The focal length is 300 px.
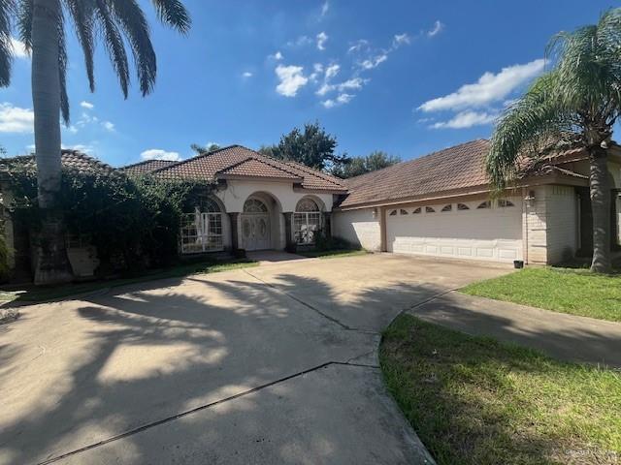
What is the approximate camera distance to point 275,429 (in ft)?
8.70

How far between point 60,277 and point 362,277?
9.69m

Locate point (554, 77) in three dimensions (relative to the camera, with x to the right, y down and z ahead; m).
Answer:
(6.69, -4.27, 8.13)

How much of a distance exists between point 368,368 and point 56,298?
892cm

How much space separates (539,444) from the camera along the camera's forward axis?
7.99 ft

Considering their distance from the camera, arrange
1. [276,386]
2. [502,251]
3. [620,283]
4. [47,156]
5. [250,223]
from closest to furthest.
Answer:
[276,386] < [620,283] < [47,156] < [502,251] < [250,223]

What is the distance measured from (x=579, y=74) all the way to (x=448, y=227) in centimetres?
676

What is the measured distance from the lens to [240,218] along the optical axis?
1742 centimetres

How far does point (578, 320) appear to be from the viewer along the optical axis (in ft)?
17.1

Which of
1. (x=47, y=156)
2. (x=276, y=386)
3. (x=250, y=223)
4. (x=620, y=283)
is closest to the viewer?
(x=276, y=386)

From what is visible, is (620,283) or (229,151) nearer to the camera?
(620,283)

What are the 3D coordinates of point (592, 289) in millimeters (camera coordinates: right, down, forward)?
(6633, 1336, 6980)

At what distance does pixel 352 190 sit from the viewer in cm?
2069

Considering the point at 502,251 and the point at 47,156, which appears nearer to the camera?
the point at 47,156

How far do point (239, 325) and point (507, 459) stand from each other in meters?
4.15

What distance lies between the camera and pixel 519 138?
343 inches

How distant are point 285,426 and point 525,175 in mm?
11232

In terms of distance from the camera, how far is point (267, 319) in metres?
5.69

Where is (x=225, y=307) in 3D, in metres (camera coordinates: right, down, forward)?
(-1.87, 1.66, 6.54)

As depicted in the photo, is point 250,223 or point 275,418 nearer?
point 275,418

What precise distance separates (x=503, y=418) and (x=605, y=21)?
10307mm

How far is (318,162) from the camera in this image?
39781 mm

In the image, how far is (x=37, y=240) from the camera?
31.7ft
